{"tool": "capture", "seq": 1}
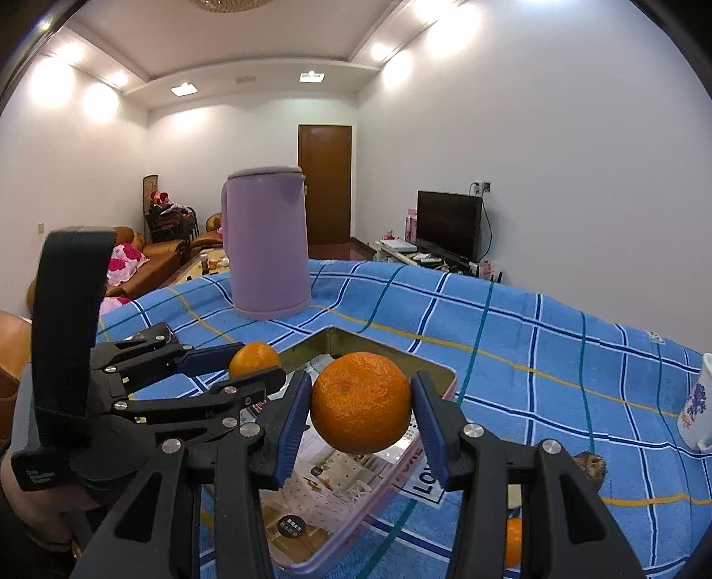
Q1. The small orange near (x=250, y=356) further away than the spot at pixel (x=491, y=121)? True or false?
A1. false

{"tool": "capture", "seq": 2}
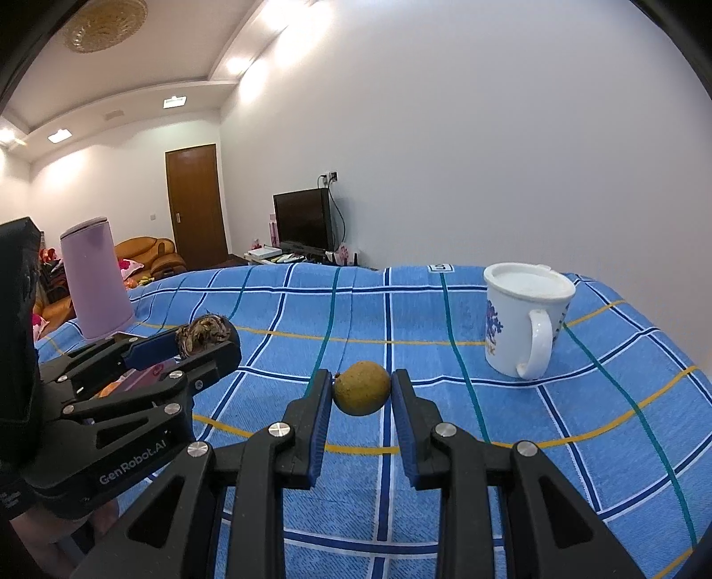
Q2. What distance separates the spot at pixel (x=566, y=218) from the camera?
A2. 811 mm

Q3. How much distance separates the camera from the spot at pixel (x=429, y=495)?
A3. 138 mm

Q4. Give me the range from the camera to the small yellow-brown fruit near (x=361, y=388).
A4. 112 mm

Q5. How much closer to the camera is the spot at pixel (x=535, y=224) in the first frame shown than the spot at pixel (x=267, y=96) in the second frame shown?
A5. 817 mm

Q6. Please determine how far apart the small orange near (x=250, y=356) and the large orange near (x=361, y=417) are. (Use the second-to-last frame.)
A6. 102 mm

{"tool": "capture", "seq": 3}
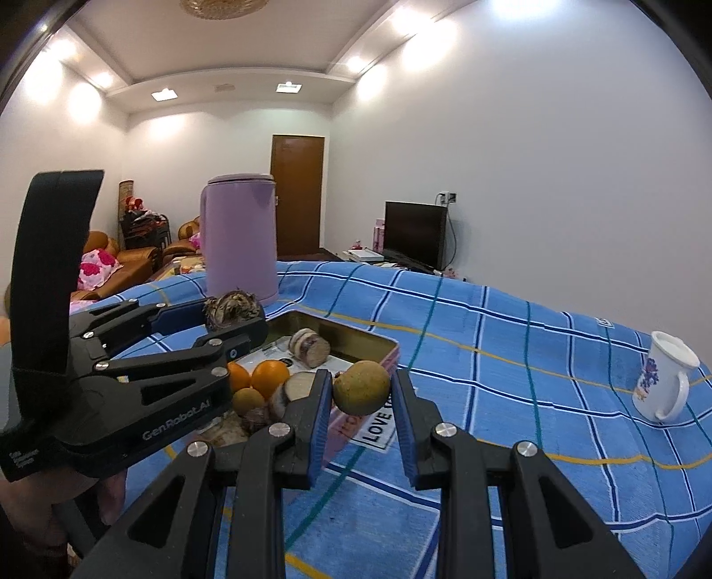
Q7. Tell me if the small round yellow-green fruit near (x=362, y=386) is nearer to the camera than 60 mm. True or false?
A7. false

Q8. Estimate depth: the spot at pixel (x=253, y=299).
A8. 179 mm

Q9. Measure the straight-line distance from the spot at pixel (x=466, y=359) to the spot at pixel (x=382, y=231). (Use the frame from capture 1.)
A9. 3254 mm

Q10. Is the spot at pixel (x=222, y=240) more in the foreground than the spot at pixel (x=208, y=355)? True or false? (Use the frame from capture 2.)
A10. false

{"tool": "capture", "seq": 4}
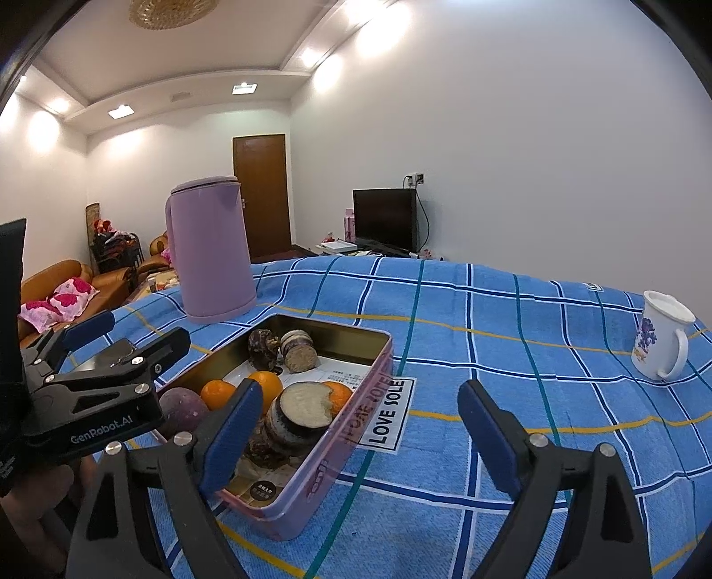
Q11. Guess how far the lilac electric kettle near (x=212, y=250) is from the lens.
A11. 369 mm

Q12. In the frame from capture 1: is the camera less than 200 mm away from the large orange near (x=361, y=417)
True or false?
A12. true

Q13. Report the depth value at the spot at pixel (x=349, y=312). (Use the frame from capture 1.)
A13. 426 mm

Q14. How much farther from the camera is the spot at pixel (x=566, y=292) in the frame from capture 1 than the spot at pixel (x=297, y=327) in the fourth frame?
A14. 822 mm

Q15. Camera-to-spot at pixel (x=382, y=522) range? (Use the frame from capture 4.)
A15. 130 mm

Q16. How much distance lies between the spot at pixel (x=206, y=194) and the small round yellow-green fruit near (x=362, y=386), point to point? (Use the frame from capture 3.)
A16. 449 mm

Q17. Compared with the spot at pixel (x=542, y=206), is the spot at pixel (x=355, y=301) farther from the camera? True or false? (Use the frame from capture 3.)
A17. false

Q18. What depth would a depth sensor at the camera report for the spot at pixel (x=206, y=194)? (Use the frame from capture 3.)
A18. 393 mm

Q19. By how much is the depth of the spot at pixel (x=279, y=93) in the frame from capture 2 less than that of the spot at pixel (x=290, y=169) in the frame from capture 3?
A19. 2005 mm

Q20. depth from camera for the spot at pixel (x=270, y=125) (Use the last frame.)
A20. 3590 mm

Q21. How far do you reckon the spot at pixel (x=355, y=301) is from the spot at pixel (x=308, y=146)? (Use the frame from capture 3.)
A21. 4422 mm

